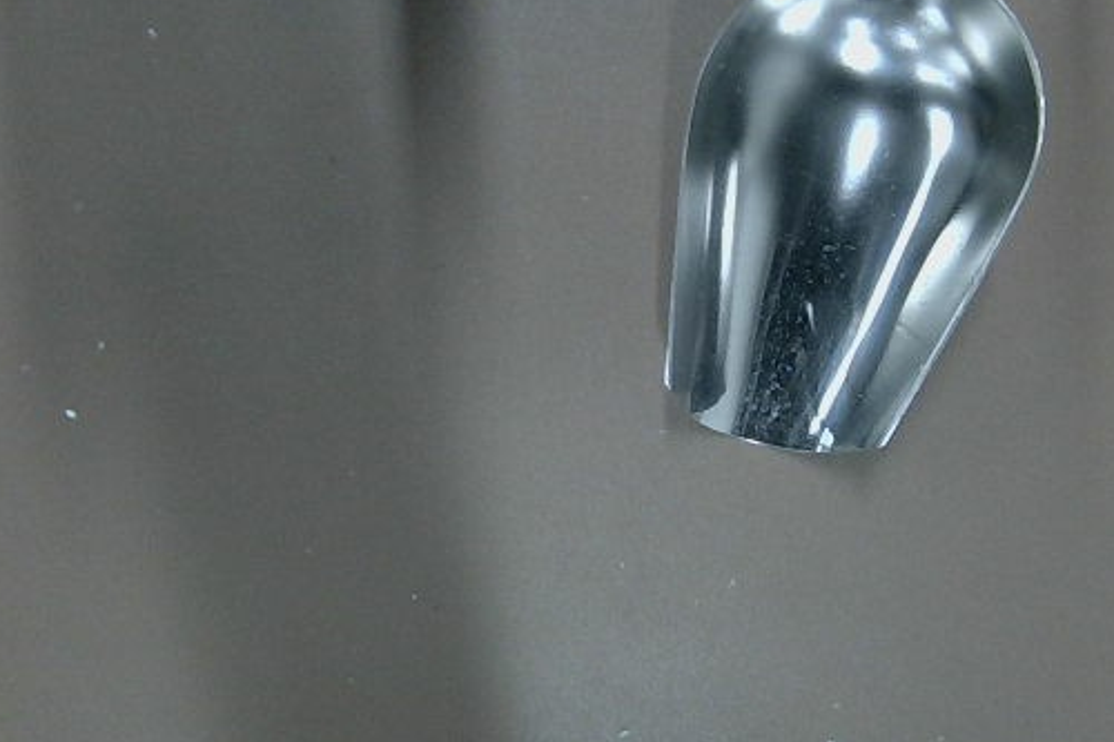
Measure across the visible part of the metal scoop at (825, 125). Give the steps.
Physical size ≈ 9.8 cm
Opposite edges: (696, 102), (1032, 162)
Size in pixels = √((1032 − 696)² + (162 − 102)²) = 341 px
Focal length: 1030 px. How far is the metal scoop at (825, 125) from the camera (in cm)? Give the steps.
Depth = focal length × physical size ÷ size in pixels = 1030 × 9.8 ÷ 341 = 29.6 cm
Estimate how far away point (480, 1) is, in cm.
31.2
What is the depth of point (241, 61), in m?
0.31
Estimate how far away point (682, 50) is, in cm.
31.7
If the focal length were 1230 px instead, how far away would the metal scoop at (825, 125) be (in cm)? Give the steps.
Depth = focal length × physical size ÷ size in pixels = 1230 × 9.8 ÷ 341 = 35.3 cm
